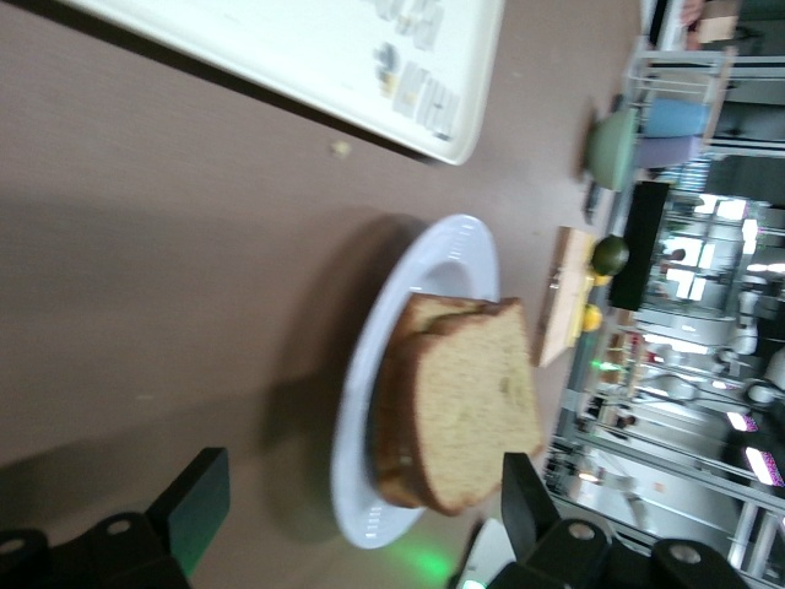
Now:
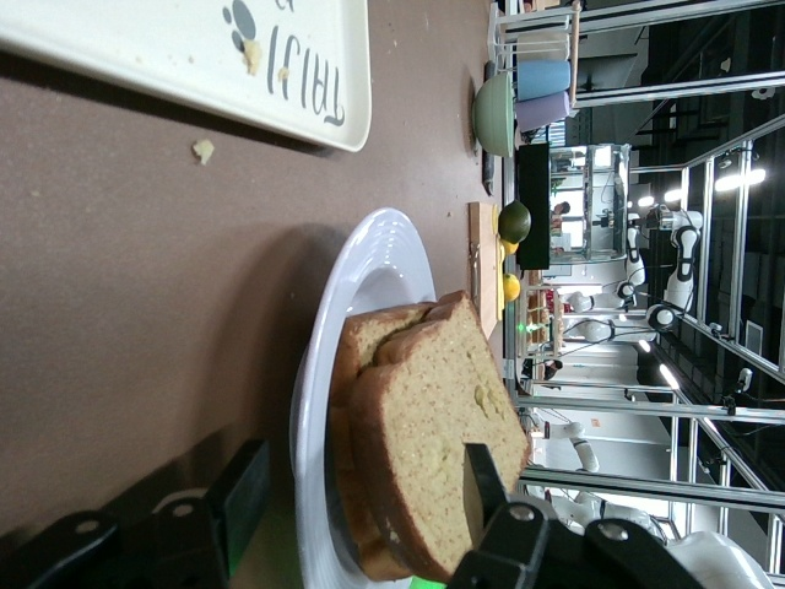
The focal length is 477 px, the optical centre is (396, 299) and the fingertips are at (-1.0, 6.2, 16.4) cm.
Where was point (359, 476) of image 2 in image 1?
[392, 414]
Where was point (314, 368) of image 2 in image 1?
[377, 321]
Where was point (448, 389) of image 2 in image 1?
[479, 369]
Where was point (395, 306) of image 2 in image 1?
[458, 296]
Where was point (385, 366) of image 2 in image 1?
[432, 334]
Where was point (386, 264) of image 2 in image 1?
[457, 260]
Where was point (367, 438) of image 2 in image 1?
[402, 383]
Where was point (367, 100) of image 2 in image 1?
[476, 122]
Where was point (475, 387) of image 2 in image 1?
[503, 377]
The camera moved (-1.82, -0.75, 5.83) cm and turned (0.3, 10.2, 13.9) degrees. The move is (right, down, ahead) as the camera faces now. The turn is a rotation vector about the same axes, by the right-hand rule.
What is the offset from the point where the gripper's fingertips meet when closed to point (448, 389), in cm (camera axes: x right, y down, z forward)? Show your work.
In image 1: (479, 369)
Lens distortion: small
Corrected for the turn = (479, 369) rotated by (-0.3, -10.2, -13.9) degrees = (408, 359)
Shift in x = 408 - 448 = -40 px
Pixels from centre = 408 - 396 = 12 px
Depth = (focal length * move right - pixels from centre * move ahead) / shift = (477 * (-1.82) - 12 * 5.83) / (-40) = (-868.14 - 69.96) / (-40) = -938.1 / (-40) = 23.5 cm
Right of the camera = (x - centre x) * depth / focal length = (448 - 396) * 23.5 / 477 = 2.6 cm
Down from the camera = (y - centre y) * depth / focal length = (389 - 299) * 23.5 / 477 = 4.4 cm
Offset = (right, down, depth) - fingertips = (2.6, 4.4, 23.5) - (-1.0, 6.2, 16.4) = (3.6, -1.8, 7.1) cm
If I closed now, would that point be between the fingertips? no
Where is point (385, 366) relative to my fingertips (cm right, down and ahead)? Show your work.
In image 1: (432, 334)
Lens distortion: small
Corrected for the turn = (432, 334) rotated by (-0.3, -10.2, -13.9) degrees = (355, 337)
Shift in x = 355 - 385 = -30 px
Pixels from centre = 355 - 396 = -41 px
Depth = (focal length * move right - pixels from centre * move ahead) / shift = (477 * (-1.82) - (-41) * 5.83) / (-30) = (-868.14 - (-239.03)) / (-30) = -629.11 / (-30) = 21.0 cm
Right of the camera = (x - centre x) * depth / focal length = (385 - 396) * 21.0 / 477 = -0.5 cm
Down from the camera = (y - centre y) * depth / focal length = (366 - 299) * 21.0 / 477 = 2.9 cm
Offset = (right, down, depth) - fingertips = (-0.5, 2.9, 21.0) - (-1.0, 6.2, 16.4) = (0.5, -3.3, 4.6) cm
If I closed now, would that point be between the fingertips? no
